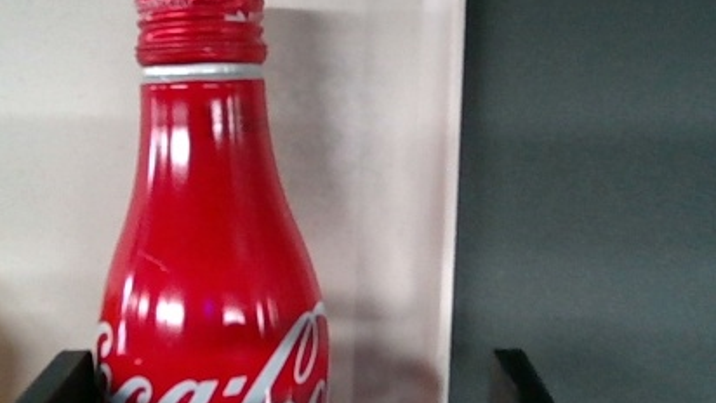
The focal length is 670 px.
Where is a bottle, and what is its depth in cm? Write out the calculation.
Pixel: (212, 322)
Edge pixels: (112, 264), (310, 264)
Apparent span = 310 - 112 = 198 px
Physical span ~ 4.1 cm
Distance from the camera = focal length * physical span / apparent span = 670 * 4.1 / 198 = 13.9 cm
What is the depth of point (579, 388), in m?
0.183
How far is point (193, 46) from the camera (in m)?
0.134
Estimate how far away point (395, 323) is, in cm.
18.2
